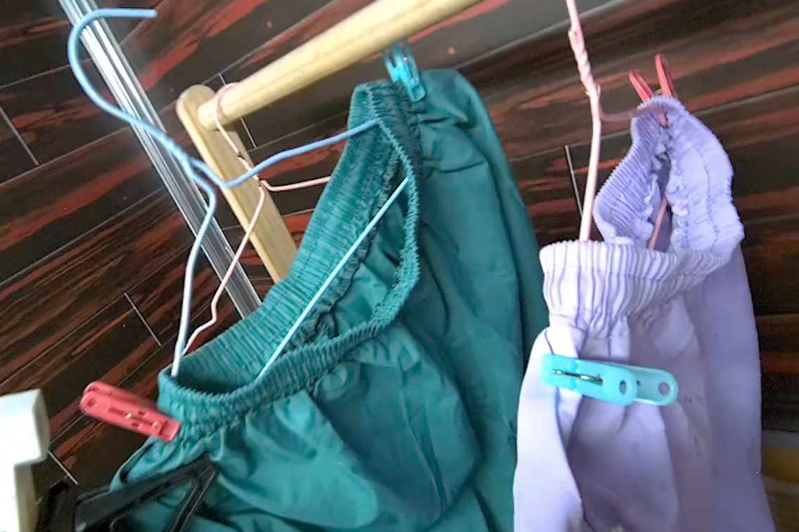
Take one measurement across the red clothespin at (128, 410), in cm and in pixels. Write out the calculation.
Real size ~ 5.8 cm
Opposite edges: (83, 394), (179, 429)
Apparent size = sqrt((179 - 83)**2 + (429 - 394)**2) = 102 px
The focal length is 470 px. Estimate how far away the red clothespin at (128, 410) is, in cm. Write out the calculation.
Depth = focal length * real size / apparent size = 470 * 5.8 / 102 = 26.7 cm
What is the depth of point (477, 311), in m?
0.375
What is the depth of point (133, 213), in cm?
85.2
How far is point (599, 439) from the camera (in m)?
0.229
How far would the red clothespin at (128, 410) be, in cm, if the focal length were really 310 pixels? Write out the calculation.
Depth = focal length * real size / apparent size = 310 * 5.8 / 102 = 17.6 cm
